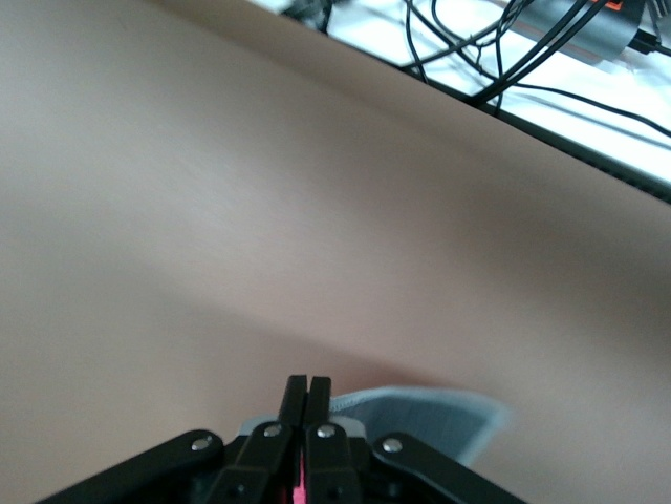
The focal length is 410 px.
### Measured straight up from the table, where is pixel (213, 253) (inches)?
It's 0.0 inches up.

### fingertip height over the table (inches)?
The tips are 5.6 inches up.

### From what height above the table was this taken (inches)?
It's 12.3 inches up.

